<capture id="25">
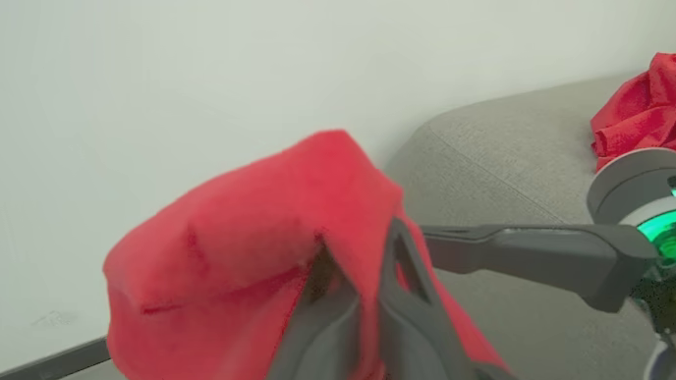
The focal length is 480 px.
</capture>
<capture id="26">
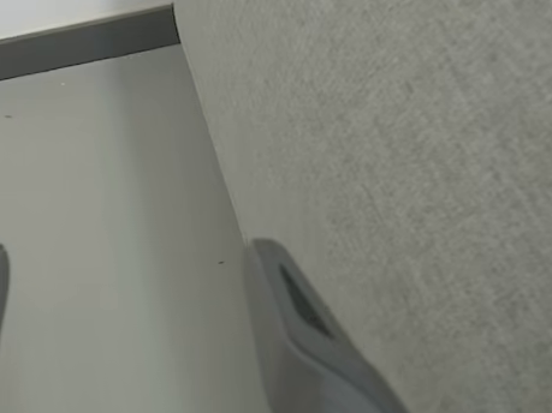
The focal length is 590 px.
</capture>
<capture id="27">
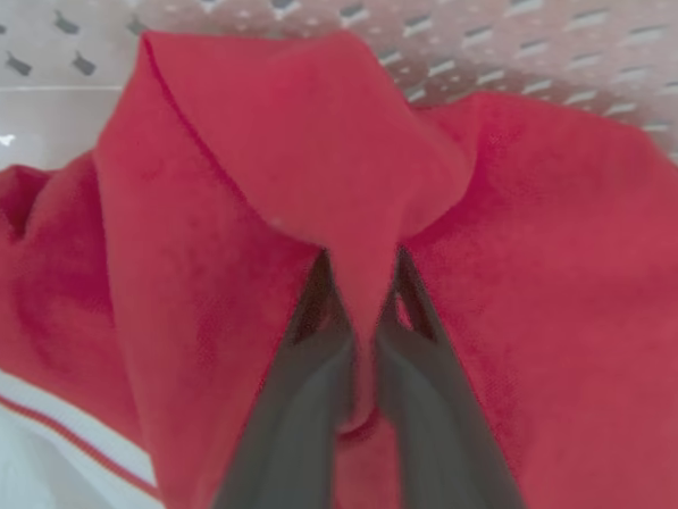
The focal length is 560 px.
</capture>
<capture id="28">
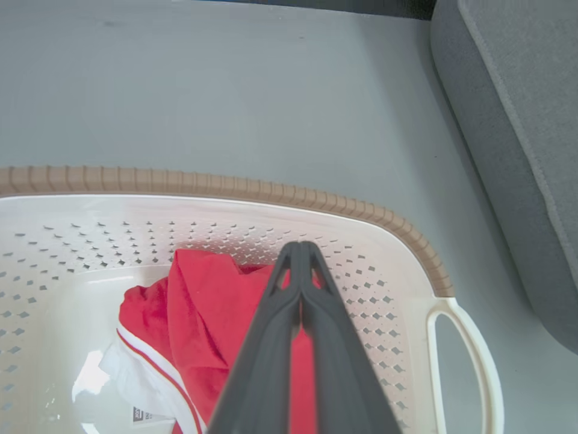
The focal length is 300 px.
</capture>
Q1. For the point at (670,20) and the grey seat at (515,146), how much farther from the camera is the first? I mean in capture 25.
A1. 38.0 cm

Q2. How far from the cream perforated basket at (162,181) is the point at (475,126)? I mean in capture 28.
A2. 38.5 cm

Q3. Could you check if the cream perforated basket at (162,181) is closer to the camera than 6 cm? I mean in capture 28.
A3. no

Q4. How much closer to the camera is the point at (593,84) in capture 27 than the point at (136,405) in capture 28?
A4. 12.1 cm

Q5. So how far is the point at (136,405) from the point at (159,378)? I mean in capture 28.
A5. 3.3 cm

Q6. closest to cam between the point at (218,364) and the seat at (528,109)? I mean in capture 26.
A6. the seat at (528,109)

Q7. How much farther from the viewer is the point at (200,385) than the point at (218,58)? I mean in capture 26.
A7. 10.4 cm

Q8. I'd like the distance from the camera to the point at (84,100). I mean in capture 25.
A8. 46.7 cm

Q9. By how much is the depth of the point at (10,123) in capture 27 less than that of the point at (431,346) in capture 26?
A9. 3.7 cm

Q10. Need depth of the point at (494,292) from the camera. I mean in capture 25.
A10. 57.0 cm

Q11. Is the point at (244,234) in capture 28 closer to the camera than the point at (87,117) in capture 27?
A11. no

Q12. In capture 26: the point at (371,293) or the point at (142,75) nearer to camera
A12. the point at (371,293)

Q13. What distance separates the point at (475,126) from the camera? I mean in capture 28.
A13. 35.9 cm

